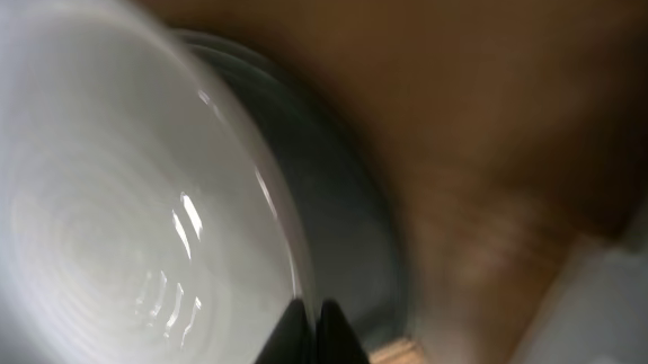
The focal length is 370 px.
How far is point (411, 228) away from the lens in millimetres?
246

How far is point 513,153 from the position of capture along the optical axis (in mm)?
224

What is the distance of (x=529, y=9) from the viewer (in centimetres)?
21.1

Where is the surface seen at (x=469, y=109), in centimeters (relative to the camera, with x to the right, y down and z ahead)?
(8.9, -4.4, 22.7)

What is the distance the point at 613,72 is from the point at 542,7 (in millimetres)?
53

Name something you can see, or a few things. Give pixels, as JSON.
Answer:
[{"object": "plate", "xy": [103, 206]}]

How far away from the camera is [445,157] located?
0.234m

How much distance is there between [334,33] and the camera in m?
0.240

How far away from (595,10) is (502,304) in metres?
0.180

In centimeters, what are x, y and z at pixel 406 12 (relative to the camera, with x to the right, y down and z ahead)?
(5.1, -10.5, 22.7)

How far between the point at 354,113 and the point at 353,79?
0.072ft

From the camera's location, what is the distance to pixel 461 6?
21.9 cm

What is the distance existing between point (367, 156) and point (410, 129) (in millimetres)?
33

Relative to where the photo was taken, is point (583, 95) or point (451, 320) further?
point (451, 320)

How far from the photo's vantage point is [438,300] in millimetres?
249

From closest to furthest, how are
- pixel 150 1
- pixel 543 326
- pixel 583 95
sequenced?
1. pixel 583 95
2. pixel 543 326
3. pixel 150 1

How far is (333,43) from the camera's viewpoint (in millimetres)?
242

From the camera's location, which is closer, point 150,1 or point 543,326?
point 543,326
